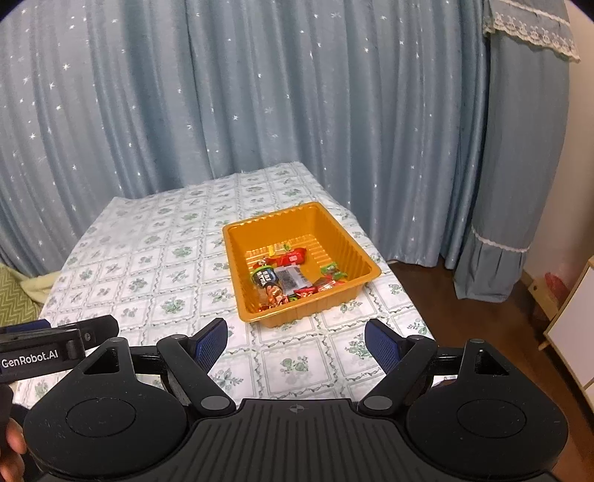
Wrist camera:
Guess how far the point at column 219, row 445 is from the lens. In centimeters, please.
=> 4.3 cm.
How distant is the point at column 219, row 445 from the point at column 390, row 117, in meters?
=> 1.250 m.
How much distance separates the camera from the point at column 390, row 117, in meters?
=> 1.037 m.
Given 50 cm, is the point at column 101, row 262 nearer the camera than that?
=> No.
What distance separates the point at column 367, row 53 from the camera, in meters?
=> 0.800 m.
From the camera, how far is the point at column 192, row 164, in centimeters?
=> 95.0 cm.
